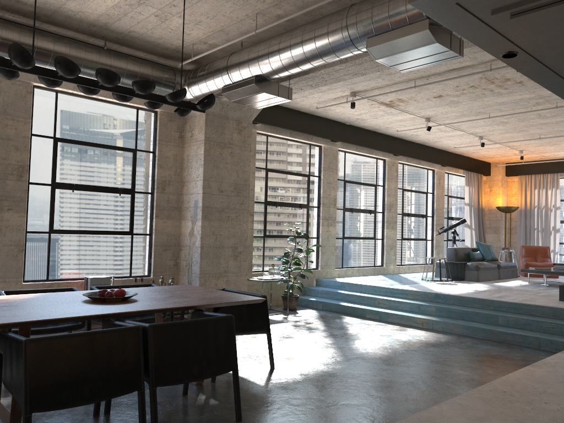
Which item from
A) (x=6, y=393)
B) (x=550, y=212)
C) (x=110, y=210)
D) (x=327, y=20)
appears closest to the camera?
(x=6, y=393)

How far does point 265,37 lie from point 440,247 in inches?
350

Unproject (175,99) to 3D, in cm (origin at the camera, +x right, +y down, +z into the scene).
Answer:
(-93, -98, 427)

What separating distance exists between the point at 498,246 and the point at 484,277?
488 cm

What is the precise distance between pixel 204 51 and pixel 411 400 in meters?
5.05

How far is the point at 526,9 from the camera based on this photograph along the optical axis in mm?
723

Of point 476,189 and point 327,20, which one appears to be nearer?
point 327,20

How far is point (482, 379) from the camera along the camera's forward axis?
469 cm

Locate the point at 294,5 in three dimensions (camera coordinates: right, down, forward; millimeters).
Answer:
(133, -2212, 5238)

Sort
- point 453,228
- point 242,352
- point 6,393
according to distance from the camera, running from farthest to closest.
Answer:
point 453,228
point 242,352
point 6,393

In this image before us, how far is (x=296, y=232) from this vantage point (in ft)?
28.2

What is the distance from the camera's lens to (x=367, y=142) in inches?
419

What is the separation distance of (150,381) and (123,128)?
15.9 feet

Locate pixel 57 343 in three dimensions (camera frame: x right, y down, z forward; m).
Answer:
(-1.27, 0.75, 2.76)

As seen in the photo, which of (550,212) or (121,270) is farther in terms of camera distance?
(550,212)

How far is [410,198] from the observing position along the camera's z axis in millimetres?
12283

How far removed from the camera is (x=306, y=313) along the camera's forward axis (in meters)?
8.30

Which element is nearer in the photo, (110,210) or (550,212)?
(110,210)

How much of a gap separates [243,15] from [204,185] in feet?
8.68

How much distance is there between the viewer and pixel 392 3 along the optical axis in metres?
4.32

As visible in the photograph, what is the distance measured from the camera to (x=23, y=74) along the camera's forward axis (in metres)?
6.09

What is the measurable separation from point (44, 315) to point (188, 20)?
3831mm

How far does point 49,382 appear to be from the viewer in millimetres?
2695
